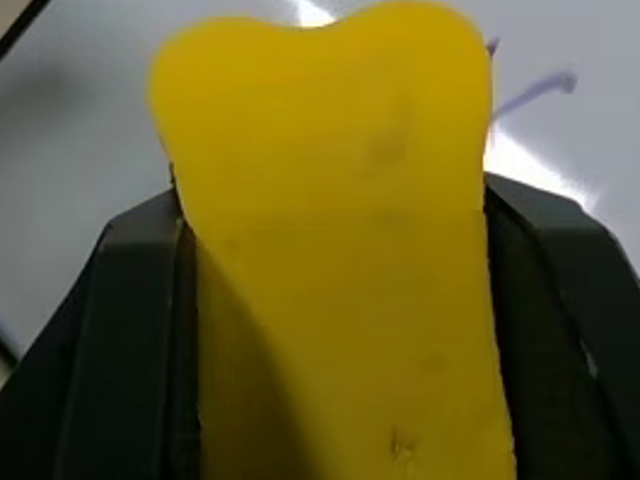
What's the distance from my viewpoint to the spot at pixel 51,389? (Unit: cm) 7.0 cm
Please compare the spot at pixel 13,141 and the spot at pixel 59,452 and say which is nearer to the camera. The spot at pixel 59,452
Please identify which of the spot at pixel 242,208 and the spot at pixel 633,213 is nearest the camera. The spot at pixel 242,208
